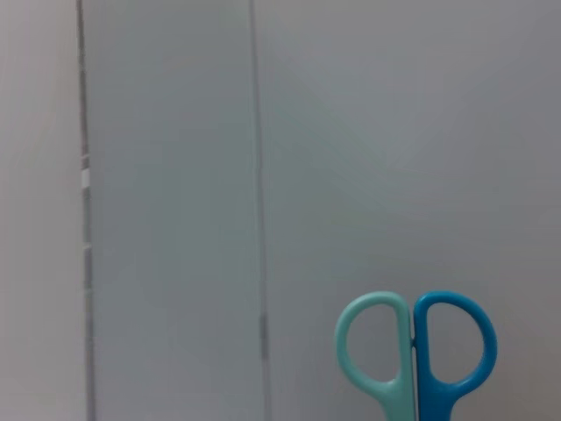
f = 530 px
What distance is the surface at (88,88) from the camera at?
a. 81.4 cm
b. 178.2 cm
a
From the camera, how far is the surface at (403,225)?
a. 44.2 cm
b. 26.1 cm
a
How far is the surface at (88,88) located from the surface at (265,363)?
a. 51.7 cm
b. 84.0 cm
a
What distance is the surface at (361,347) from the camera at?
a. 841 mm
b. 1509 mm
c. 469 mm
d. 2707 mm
c
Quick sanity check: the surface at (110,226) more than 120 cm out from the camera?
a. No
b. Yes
a
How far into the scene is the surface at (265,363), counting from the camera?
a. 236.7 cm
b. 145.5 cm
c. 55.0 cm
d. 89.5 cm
c
